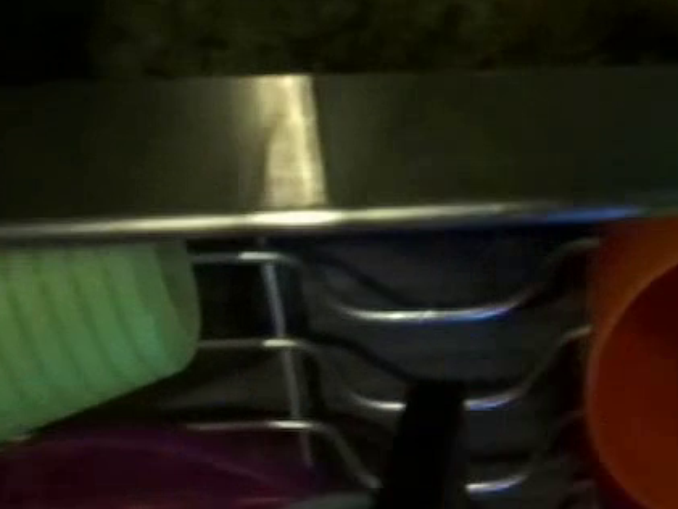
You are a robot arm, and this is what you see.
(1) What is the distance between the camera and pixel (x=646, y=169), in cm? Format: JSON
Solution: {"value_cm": 24.0}
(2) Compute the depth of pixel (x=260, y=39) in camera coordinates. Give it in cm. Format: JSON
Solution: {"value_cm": 35.2}
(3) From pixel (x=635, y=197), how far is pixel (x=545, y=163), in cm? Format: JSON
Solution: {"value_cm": 2.3}
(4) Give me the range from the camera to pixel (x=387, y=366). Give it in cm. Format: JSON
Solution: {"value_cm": 37.2}
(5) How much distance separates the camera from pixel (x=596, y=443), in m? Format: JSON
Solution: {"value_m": 0.245}
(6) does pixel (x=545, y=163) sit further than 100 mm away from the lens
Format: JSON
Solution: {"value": true}
